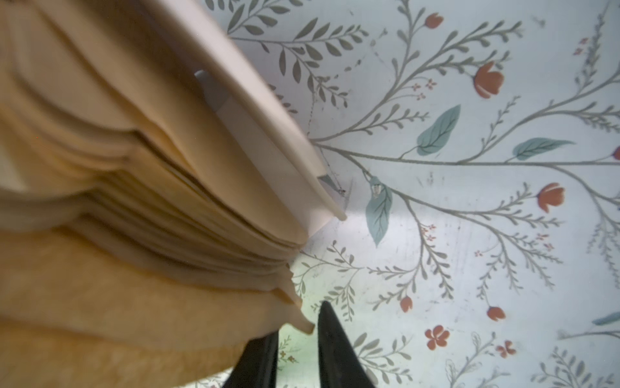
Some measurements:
Input: What's the range from the camera to the spot at (493, 74), in cm? Reply in plain English.
Output: About 11.8cm from the camera.
Input: So how far is the spot at (459, 307) from the spot at (493, 74), in cm? Reply in plain English.
Output: 13.2cm
Input: Estimate the camera's range to the spot at (459, 307). Answer in cm. Reply in plain English.
Output: I'd say 14.1cm.
Input: Depth reading at the spot at (556, 245), in cm? Reply in plain English.
Output: Approximately 13.2cm.
Input: What distance separates the spot at (334, 327) from the camera, in cm? Reply in plain English.
Output: Looks like 7.6cm.
Input: How far is the spot at (396, 325) located from the spot at (334, 327), in cm? Reply in plain English.
Output: approx 9.5cm
